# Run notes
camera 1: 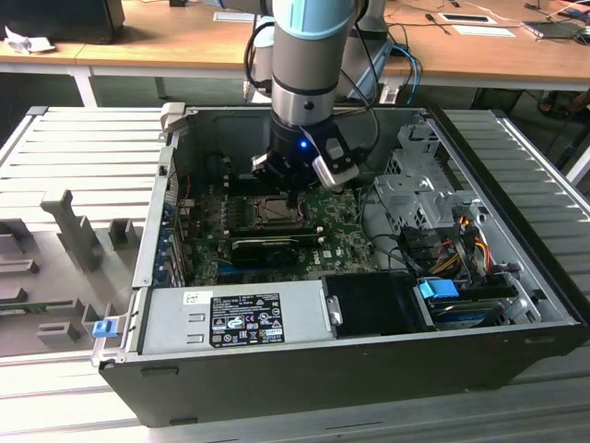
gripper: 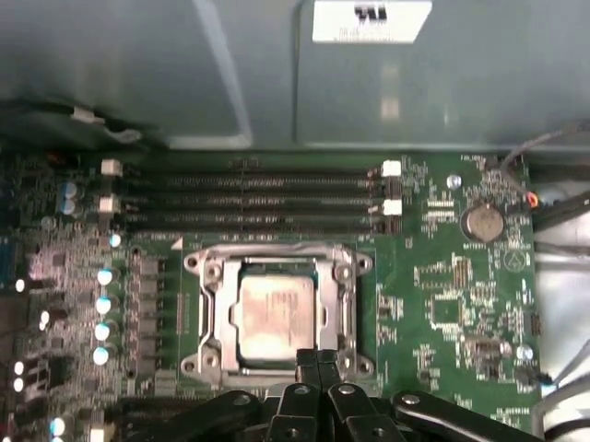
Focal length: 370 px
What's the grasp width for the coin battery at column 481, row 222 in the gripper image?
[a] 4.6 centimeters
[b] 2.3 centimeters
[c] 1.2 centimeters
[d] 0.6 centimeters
[b]
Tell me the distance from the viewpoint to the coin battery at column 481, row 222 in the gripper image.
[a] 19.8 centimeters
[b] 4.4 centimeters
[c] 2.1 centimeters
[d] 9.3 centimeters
[a]
